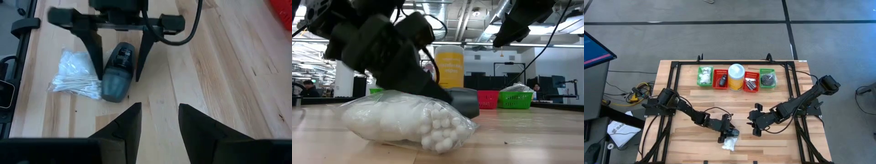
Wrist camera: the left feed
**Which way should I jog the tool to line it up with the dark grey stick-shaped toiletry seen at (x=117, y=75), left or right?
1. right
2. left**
2.

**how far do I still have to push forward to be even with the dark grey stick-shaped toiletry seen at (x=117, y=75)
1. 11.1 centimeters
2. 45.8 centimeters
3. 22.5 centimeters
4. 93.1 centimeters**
1.

